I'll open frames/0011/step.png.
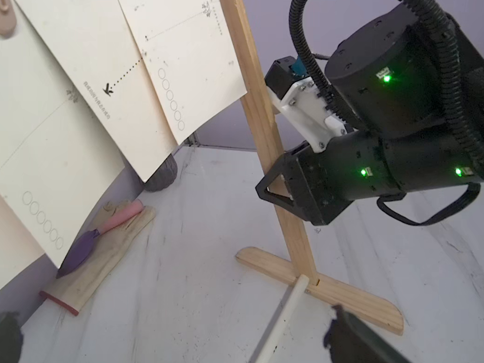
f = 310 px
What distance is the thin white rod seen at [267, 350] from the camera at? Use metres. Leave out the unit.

0.424

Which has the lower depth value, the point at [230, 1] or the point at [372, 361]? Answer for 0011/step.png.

point at [372, 361]

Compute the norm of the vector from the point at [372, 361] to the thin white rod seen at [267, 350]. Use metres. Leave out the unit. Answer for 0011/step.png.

0.371

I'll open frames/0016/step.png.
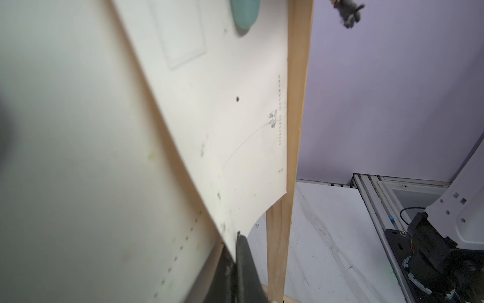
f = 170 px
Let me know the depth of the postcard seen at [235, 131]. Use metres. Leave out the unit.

0.097

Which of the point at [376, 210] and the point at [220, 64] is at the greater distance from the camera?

point at [376, 210]

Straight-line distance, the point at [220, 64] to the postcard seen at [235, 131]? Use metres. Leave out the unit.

0.036

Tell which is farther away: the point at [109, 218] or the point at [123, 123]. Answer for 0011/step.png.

point at [109, 218]

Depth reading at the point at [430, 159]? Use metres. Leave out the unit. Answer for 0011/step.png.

0.242

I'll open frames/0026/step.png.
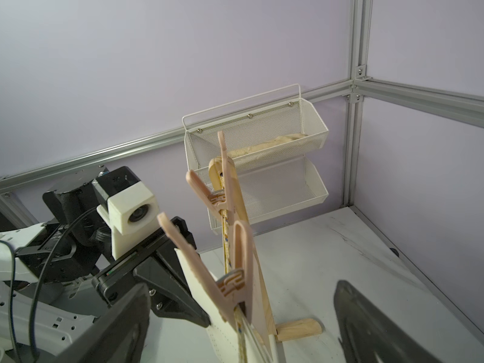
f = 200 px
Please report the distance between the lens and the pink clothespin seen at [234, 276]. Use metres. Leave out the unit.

0.106

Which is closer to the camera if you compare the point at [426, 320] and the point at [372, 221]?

point at [426, 320]

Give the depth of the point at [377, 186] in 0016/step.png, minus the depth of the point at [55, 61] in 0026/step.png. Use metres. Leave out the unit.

0.125

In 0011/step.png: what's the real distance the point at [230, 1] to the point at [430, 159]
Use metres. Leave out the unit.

0.190

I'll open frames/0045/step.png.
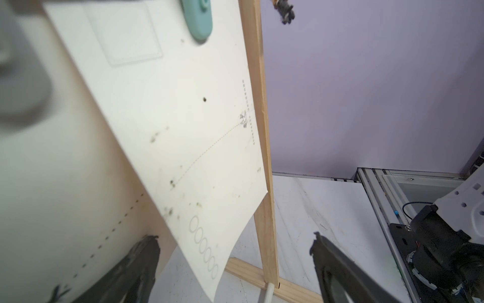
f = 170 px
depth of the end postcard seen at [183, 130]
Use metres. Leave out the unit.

0.091

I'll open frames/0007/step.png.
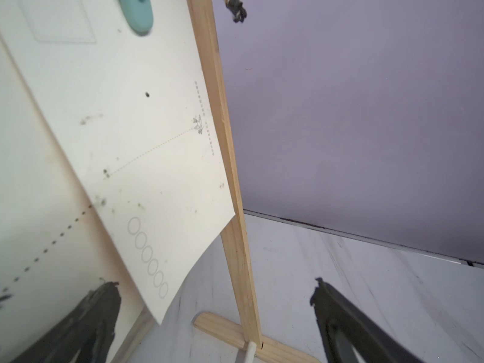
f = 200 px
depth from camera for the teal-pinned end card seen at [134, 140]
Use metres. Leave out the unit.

0.096

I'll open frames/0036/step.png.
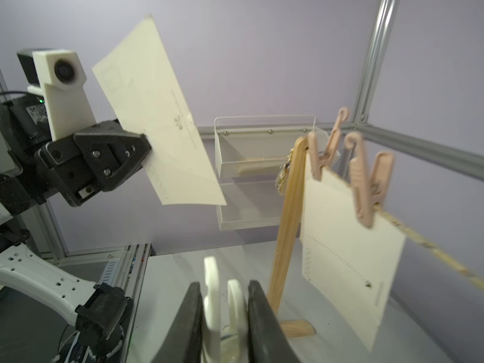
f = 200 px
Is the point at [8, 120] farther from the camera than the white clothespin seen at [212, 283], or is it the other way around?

point at [8, 120]

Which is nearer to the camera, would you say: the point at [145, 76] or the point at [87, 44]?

point at [145, 76]

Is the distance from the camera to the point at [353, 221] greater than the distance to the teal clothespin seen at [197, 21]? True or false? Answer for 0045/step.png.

true

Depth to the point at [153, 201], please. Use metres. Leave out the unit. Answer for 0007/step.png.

0.107

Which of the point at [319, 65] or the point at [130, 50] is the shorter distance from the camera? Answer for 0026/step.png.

point at [130, 50]

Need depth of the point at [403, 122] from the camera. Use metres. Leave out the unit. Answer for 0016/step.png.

0.494

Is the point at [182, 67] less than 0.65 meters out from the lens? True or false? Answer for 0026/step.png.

true

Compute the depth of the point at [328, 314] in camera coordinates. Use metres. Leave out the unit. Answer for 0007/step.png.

0.090

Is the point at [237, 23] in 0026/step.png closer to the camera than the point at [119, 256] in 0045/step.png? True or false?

false

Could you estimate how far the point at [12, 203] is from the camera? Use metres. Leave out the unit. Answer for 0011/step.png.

0.169

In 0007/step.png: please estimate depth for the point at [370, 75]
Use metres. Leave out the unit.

0.428

